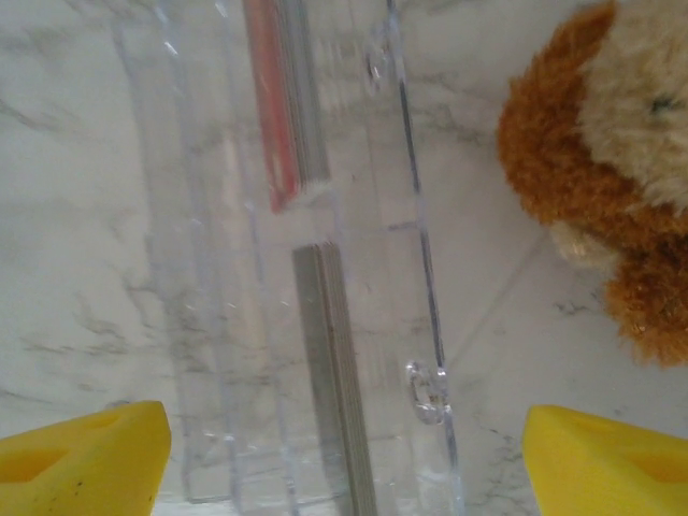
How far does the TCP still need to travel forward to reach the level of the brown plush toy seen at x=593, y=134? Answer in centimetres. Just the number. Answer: 7.5
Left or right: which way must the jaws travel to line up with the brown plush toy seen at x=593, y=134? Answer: right
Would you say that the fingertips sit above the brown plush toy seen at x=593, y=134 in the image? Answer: no
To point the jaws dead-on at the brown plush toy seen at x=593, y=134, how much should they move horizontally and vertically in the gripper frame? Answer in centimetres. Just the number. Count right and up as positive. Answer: [8.1, 5.2]
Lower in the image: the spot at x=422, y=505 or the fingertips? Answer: the spot at x=422, y=505
